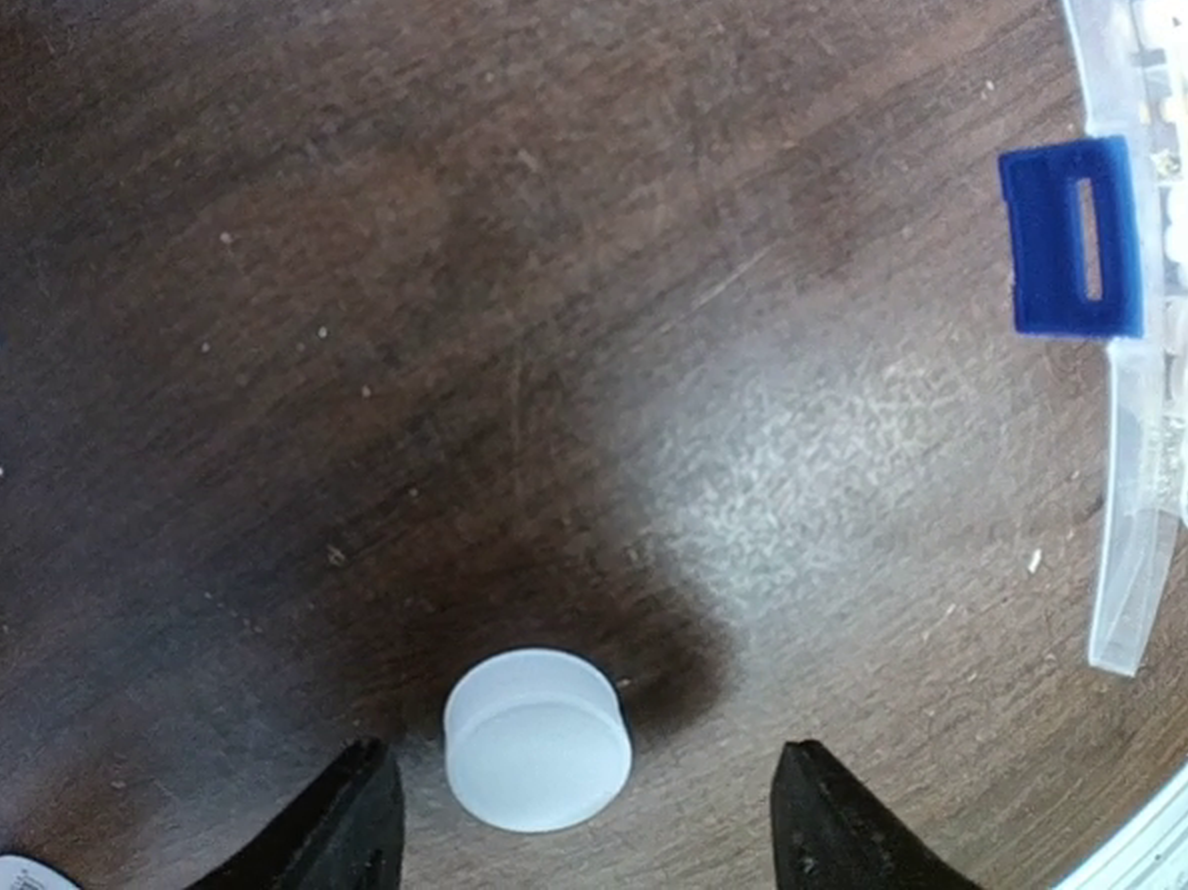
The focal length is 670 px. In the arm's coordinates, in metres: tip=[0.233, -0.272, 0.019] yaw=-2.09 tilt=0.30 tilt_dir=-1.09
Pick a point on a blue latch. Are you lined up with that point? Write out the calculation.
Blue latch: pixel (1041, 179)
Where the gripper would land: (589, 778)
Gap right in the picture ≈ 0.052 m
Gap up in the picture ≈ 0.086 m
Picture right, in the arm's axes = (cos(yaw), sin(yaw)) = (cos(-2.09), sin(-2.09)) = (-0.496, -0.868)
Picture up, in the arm's axes = (-sin(yaw), cos(yaw)) = (0.868, -0.496)
Move = gap right * picture right + gap up * picture up = 0.052 * (-0.496, -0.868) + 0.086 * (0.868, -0.496) = (0.049, -0.088) m
New position = tip + move = (0.233, -0.272) + (0.049, -0.088) = (0.282, -0.360) m
Distance to move = sqrt(0.049^2 + (-0.088)^2) = 0.101 m
Lined up (within 0.02 m)? 0.101 >= 0.02, so no
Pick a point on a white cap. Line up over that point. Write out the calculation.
White cap: pixel (535, 731)
Where the gripper would land: (589, 778)
Gap right in the picture ≈ -0.009 m
Gap up in the picture ≈ 0.011 m
Picture right, in the arm's axes = (cos(yaw), sin(yaw)) = (cos(-2.09), sin(-2.09)) = (-0.496, -0.868)
Picture up, in the arm's axes = (-sin(yaw), cos(yaw)) = (0.868, -0.496)
Move = gap right * picture right + gap up * picture up = -0.009 * (-0.496, -0.868) + 0.011 * (0.868, -0.496) = (0.014, 0.002) m
New position = tip + move = (0.233, -0.272) + (0.014, 0.002) = (0.247, -0.270) m
Distance to move = sqrt(0.014^2 + 0.002^2) = 0.014 m
Lined up before moving (within 0.02 m)? 0.014 < 0.02, so yes
